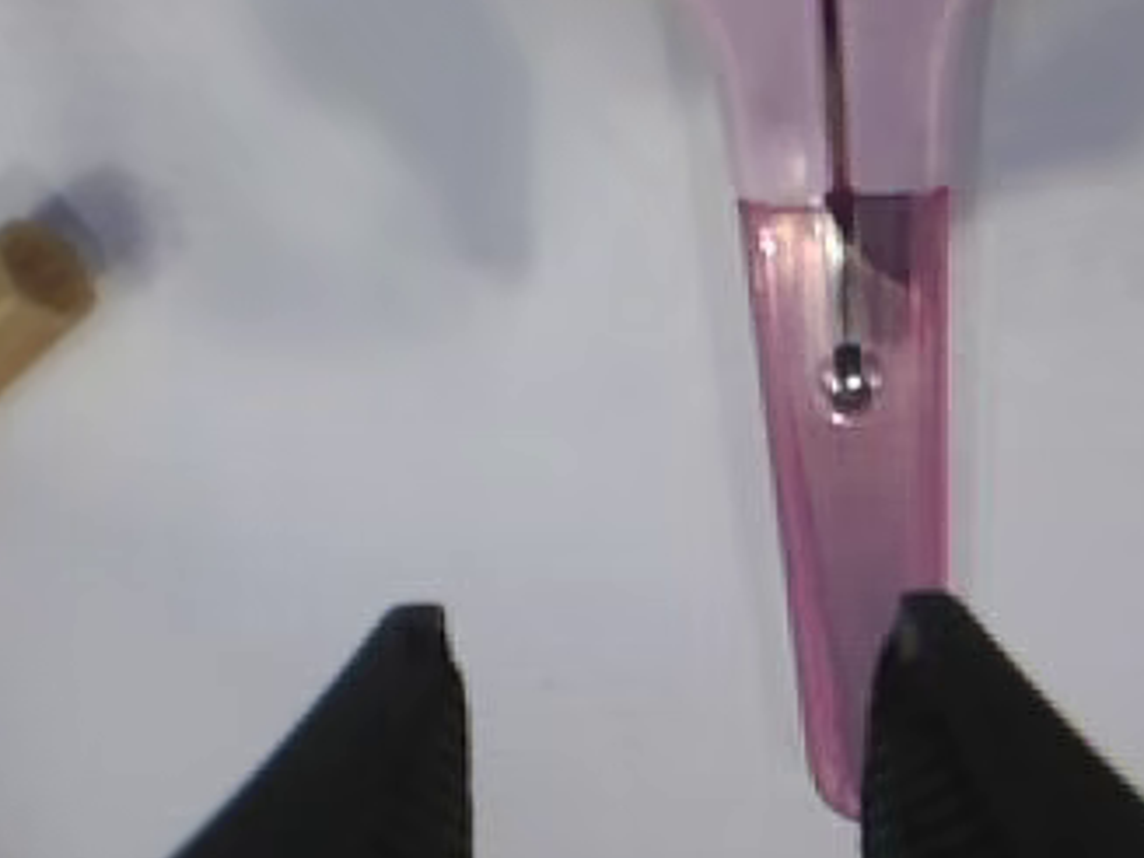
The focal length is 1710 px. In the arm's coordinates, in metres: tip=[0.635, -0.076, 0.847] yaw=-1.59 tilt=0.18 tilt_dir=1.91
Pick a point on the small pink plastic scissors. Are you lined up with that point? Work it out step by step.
Small pink plastic scissors: at (834, 145)
Spot straight below the gripper: (726, 324)
Error right in the image ≈ 0.010 m
Error up in the image ≈ 0.020 m
Image right, in the arm's axes = (cos(yaw), sin(yaw)) = (cos(-1.59), sin(-1.59)) = (-0.019, -1.000)
Image up, in the arm's axes = (-sin(yaw), cos(yaw)) = (1.000, -0.019)
Move = error right × image right + error up × image up = 0.010 × (-0.019, -1.000) + 0.020 × (1.000, -0.019) = (0.020, -0.010) m
Target = tip + move = (0.635, -0.076) + (0.020, -0.010) = (0.655, -0.086) m
Length of the move = √(0.020² + (-0.010)²) = 0.022 m
Lined up (within 0.02 m)? 0.022 ≥ 0.02, so no
